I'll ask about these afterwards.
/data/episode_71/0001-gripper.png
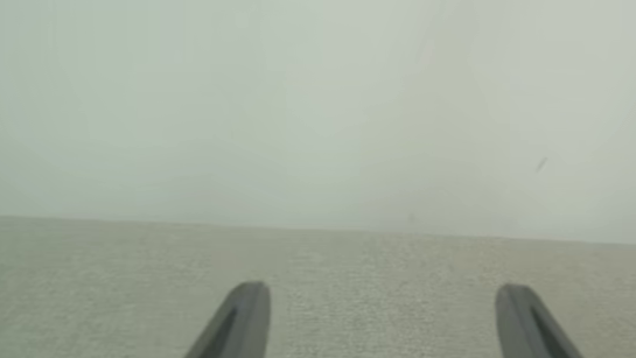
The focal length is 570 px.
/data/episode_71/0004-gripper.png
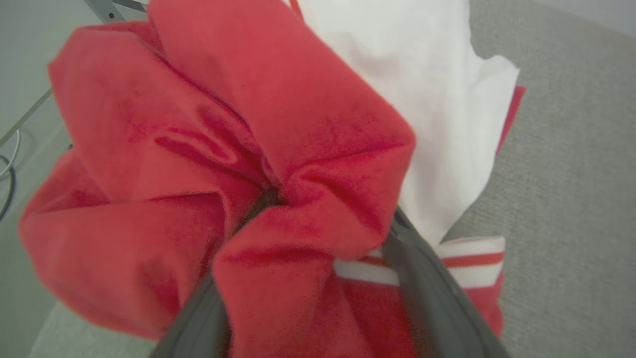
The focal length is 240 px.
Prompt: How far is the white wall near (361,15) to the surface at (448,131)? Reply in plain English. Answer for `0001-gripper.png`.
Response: The vector from the white wall near (361,15) to the surface at (448,131) has a length of 12.8 cm.

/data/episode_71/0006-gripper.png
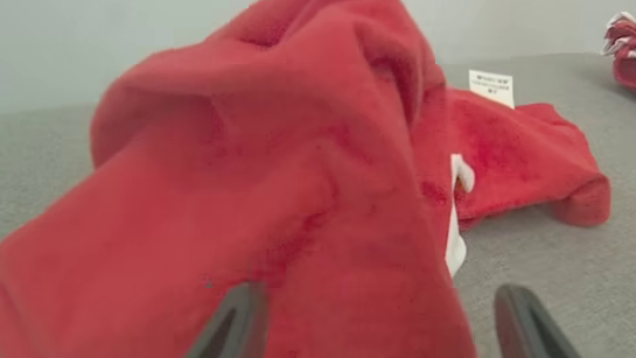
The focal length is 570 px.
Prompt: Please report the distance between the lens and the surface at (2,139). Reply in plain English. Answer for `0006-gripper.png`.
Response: Judging by eye, the surface at (2,139) is 27.1 cm from the camera.

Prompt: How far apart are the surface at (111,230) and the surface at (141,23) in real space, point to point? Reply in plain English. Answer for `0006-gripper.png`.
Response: In the real scene, the surface at (111,230) and the surface at (141,23) are separated by 41.3 cm, point to point.

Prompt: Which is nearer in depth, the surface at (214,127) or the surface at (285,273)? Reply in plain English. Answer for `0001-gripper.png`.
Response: Between the surface at (285,273) and the surface at (214,127), the nearer to the camera turns out to be the surface at (285,273).

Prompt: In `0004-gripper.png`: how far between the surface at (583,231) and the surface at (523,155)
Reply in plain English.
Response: The distance from the surface at (583,231) to the surface at (523,155) is 3.9 cm.

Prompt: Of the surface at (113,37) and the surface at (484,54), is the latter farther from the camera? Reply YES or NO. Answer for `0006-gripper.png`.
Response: YES.

